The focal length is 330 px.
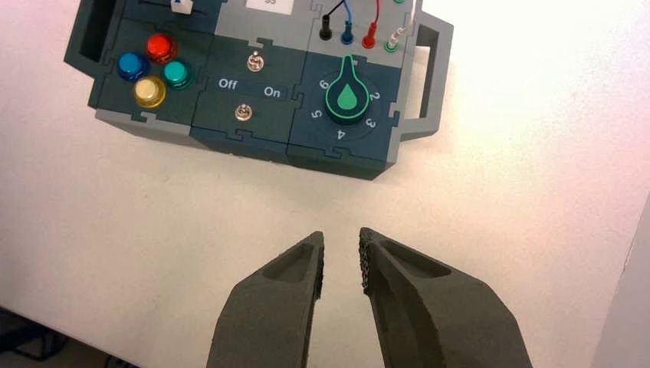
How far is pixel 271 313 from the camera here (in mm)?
71

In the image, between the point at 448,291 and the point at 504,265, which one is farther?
the point at 504,265

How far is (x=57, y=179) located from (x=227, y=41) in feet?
0.927

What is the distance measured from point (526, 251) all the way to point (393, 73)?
11.33 inches

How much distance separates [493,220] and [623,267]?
18.1 cm

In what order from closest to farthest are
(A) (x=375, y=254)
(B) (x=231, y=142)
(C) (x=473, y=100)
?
1. (A) (x=375, y=254)
2. (B) (x=231, y=142)
3. (C) (x=473, y=100)

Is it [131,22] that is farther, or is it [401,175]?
[401,175]

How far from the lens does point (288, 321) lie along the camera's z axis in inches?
2.75

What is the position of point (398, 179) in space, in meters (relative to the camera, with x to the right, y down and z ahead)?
(0.096, -0.004, 0.420)

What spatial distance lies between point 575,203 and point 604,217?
42 mm

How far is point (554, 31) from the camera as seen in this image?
1.470ft

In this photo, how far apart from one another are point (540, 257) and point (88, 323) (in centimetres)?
57.0

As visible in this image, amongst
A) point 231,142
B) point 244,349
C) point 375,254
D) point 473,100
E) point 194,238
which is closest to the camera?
point 244,349

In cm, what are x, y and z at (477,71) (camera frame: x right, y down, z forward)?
(20.9, -15.0, 43.8)

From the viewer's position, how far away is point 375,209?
41.5cm

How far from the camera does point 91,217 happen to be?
402 millimetres

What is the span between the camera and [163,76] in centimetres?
33.2

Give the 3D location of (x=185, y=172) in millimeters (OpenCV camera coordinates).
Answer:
(-175, -13, 411)

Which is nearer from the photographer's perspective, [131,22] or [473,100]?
[131,22]

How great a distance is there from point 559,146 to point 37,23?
0.706 m

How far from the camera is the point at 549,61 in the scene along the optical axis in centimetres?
44.3

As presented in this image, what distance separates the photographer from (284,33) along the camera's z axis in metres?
0.342

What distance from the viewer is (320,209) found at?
1.353ft
